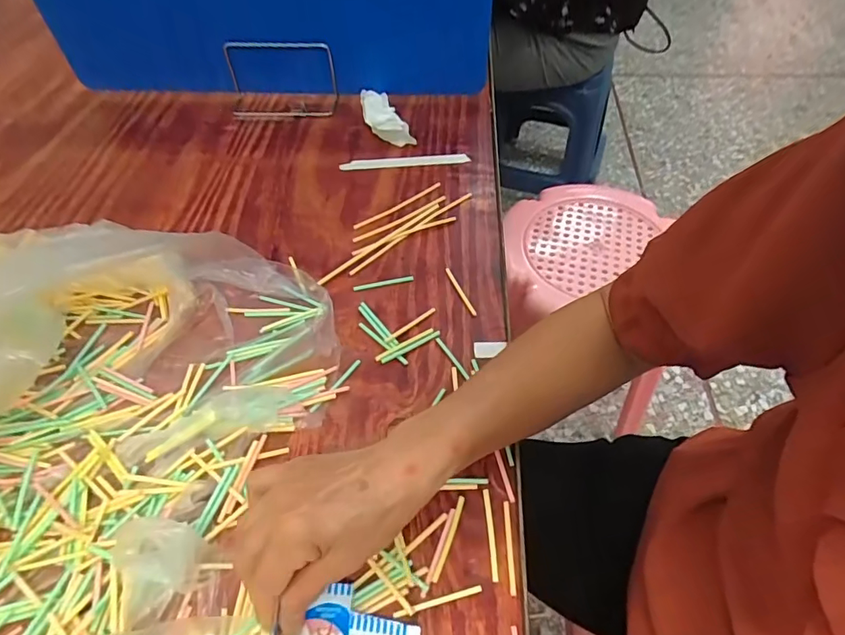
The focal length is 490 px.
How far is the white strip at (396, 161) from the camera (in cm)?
62.5
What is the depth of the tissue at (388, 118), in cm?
66.3
